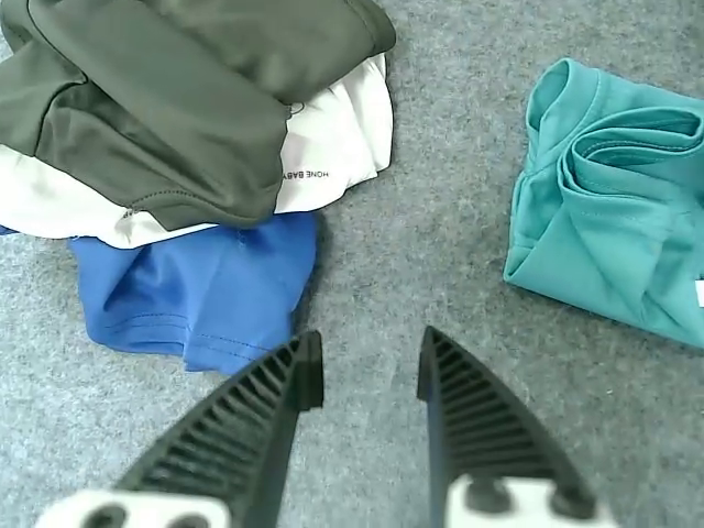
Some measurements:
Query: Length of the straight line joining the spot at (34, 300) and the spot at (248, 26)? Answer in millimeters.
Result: approx. 210 millimeters
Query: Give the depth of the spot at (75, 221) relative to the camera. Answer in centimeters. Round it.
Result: approx. 27 centimeters
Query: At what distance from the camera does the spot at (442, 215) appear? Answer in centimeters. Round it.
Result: approx. 30 centimeters
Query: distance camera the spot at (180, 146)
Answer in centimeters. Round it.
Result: approx. 23 centimeters
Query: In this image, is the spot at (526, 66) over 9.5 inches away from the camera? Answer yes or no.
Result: yes
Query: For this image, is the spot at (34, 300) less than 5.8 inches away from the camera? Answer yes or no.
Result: no
